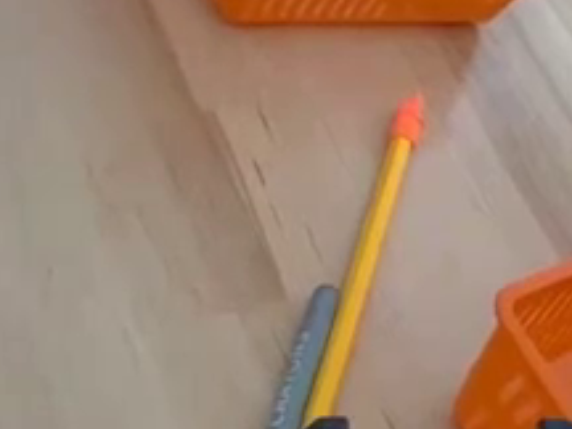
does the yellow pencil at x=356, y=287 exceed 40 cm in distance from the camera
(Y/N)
N.
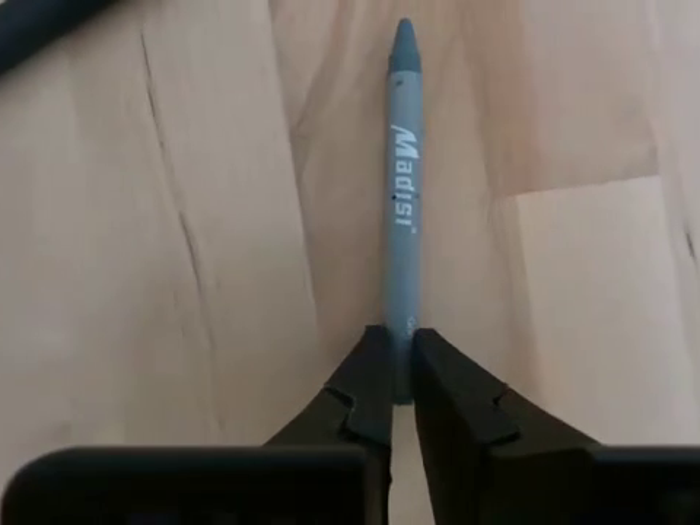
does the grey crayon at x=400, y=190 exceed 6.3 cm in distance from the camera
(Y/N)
Y.
